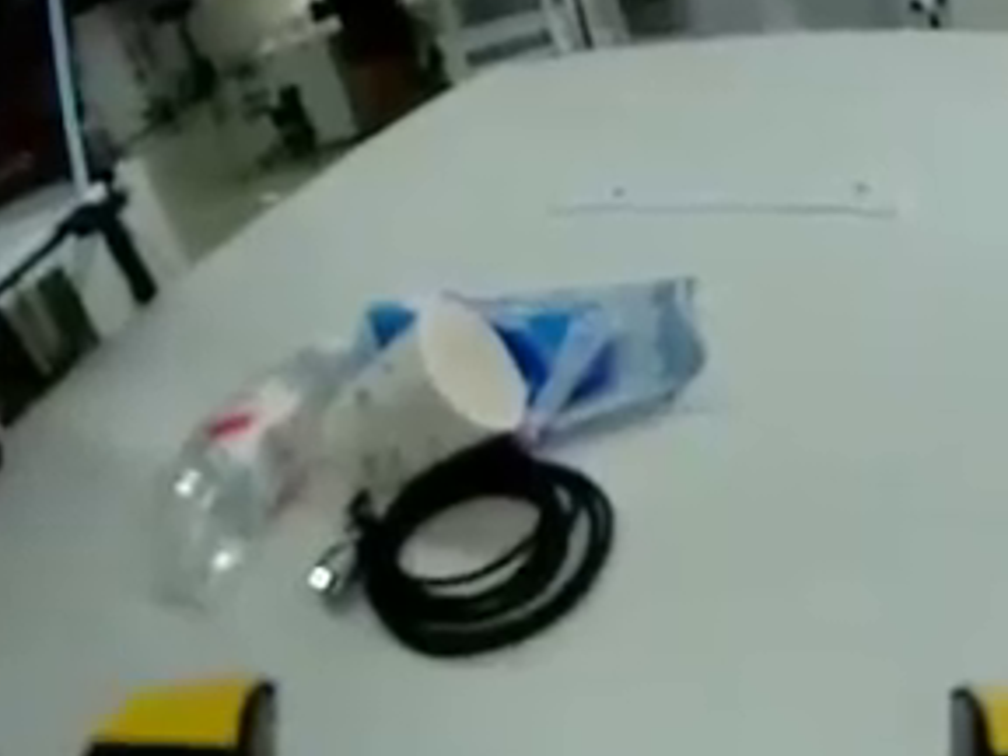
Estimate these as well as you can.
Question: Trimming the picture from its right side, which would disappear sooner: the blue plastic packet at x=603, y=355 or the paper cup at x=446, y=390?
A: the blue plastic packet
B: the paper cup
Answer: A

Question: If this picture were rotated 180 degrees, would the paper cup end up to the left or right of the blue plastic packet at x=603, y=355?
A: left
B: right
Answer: B

